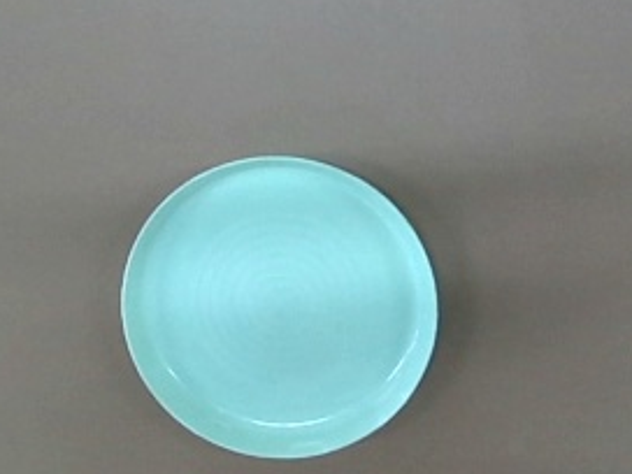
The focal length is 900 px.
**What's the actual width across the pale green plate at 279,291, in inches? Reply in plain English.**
Around 7.3 inches across.

